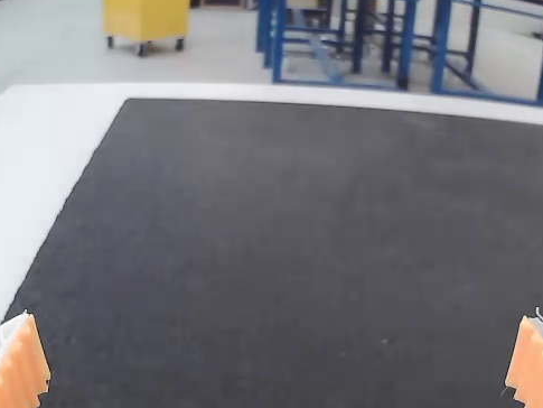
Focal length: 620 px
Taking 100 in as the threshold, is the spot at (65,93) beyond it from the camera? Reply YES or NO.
NO

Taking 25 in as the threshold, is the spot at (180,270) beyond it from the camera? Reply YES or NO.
NO

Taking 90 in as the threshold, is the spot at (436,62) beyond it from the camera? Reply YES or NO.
YES

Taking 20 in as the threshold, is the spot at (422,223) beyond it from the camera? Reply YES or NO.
YES

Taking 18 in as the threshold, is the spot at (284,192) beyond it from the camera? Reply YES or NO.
YES

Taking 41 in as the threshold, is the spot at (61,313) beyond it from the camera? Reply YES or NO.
NO

